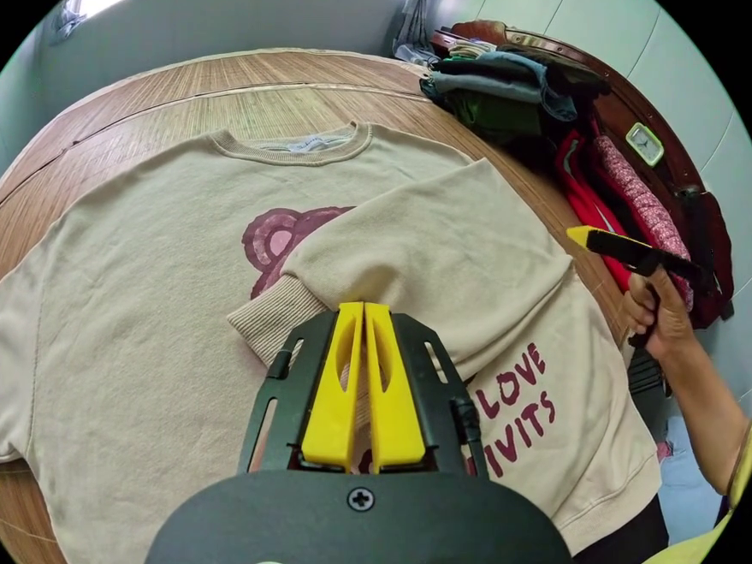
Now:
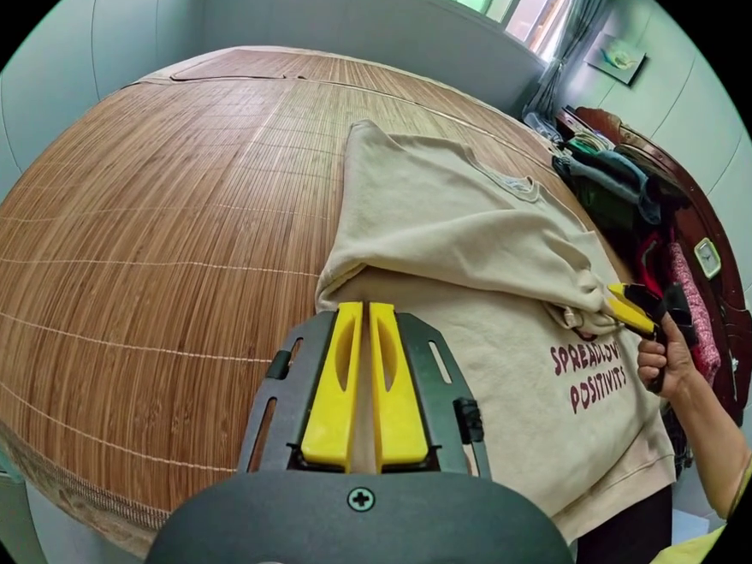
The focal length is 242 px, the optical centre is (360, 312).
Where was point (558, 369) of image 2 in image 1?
hidden
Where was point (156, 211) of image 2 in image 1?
out of view
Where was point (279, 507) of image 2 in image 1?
on the gripper
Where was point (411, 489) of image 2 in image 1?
on the gripper
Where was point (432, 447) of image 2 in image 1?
on the gripper
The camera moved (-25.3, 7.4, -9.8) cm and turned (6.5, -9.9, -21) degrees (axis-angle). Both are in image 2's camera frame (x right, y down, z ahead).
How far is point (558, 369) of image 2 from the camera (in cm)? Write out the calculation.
Match in image 1: hidden, so can't triangulate
Estimated depth ≈ 20.1 cm
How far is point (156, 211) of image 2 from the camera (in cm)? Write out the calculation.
Match in image 1: out of view, so can't triangulate
Estimated depth ≈ 17.4 cm
